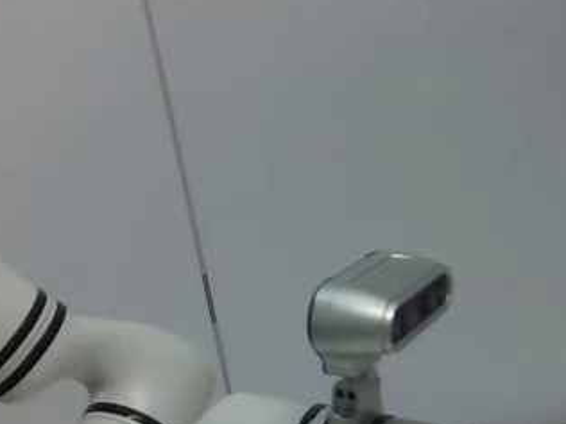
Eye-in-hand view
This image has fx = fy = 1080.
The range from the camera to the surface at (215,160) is 36.5 in.
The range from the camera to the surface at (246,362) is 36.9 in.
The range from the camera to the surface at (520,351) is 39.4 in.
